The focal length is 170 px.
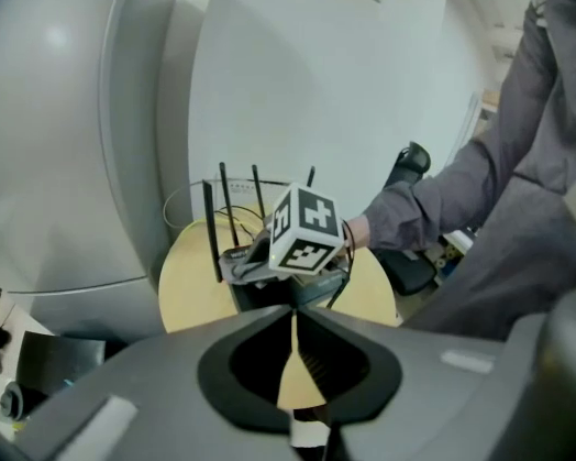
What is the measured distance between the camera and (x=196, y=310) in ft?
0.872

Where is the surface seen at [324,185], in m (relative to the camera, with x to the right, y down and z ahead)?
(0.159, -0.196, 0.693)

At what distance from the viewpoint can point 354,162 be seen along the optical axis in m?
0.661

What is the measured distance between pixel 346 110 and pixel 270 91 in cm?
28.6

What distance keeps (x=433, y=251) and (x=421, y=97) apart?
5.058 feet

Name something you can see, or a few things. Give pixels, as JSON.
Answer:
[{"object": "router", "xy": [273, 281]}]

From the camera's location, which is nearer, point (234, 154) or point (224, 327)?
point (224, 327)

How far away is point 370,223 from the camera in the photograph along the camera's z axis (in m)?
0.209

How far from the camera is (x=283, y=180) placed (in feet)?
2.048

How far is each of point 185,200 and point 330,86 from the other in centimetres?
78.6

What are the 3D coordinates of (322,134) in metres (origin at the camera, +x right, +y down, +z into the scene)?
(0.126, -0.352, 0.552)

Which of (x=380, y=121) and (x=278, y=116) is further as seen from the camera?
(x=380, y=121)

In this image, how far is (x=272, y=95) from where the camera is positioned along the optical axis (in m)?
0.425

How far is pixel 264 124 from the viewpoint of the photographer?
478mm

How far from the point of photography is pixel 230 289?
0.953ft

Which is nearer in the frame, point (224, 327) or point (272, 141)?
point (224, 327)

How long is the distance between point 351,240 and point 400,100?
0.782m

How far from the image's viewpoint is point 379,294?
1.284ft
